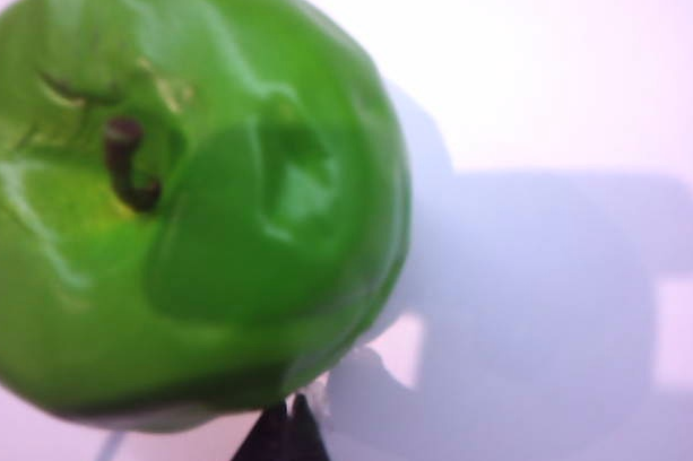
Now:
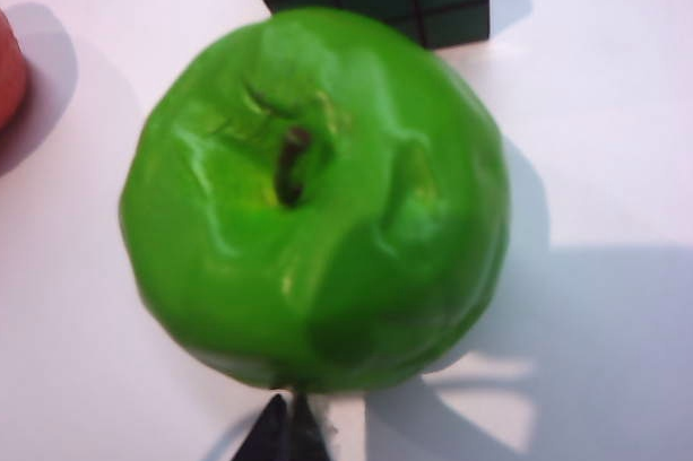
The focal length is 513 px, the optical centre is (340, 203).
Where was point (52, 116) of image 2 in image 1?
out of view
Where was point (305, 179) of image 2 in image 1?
moved
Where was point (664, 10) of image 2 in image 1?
out of view
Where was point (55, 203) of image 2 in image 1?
out of view
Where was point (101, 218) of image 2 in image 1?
out of view
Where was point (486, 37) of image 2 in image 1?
out of view
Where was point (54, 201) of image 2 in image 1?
out of view
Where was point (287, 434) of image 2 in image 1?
on the gripper
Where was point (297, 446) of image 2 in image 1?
on the gripper
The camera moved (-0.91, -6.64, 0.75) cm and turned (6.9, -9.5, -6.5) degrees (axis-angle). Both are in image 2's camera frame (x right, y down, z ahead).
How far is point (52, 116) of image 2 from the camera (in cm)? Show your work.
Same point in image 1: out of view, so can't triangulate
Depth by eye ≈ 19.8 cm
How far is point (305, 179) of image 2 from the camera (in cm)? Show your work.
Same point in image 1: it moved, so can't triangulate
Depth by eye ≈ 8.6 cm
